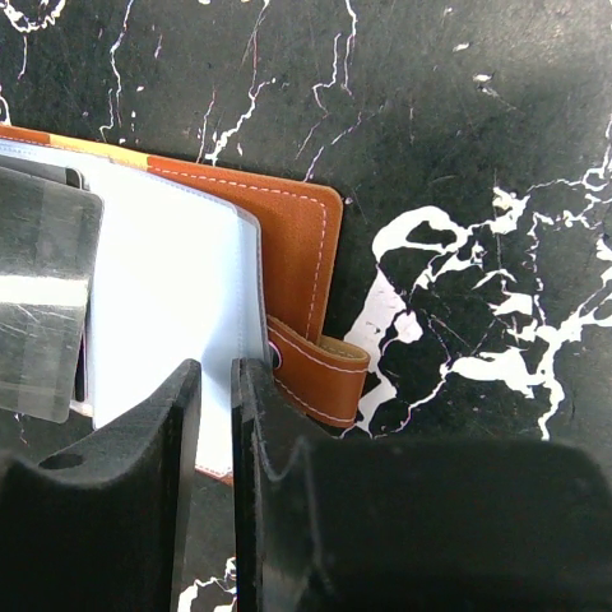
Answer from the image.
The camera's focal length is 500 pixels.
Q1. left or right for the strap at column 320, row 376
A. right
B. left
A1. A

